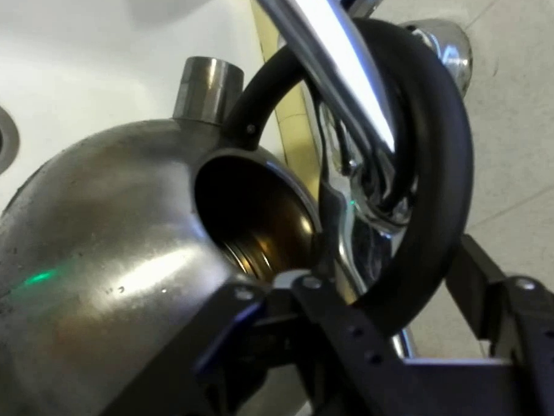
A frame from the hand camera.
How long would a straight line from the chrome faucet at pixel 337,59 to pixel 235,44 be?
33.1 centimetres.
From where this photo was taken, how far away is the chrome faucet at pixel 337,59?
14.1 centimetres.
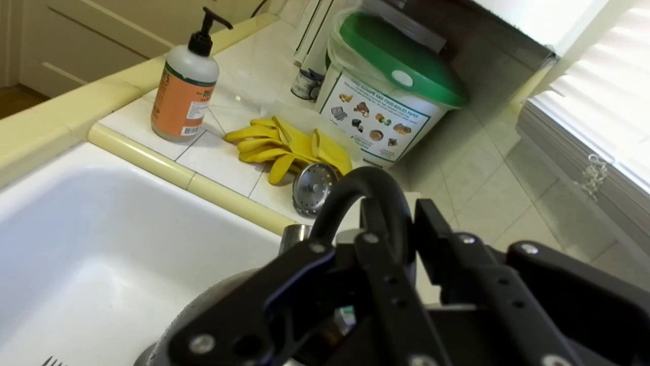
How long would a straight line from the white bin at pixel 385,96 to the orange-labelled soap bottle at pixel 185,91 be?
36.0 centimetres.
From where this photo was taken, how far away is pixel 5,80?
167.8 centimetres.
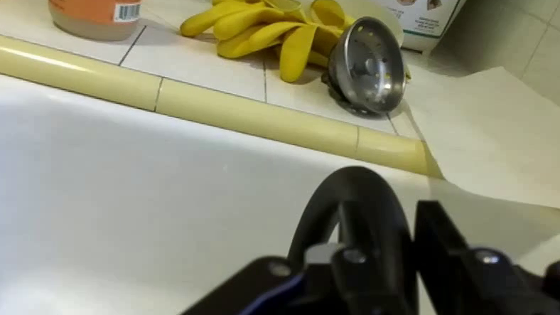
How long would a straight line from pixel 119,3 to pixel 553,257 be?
37.9 centimetres.
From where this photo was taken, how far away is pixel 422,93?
51.4 centimetres.
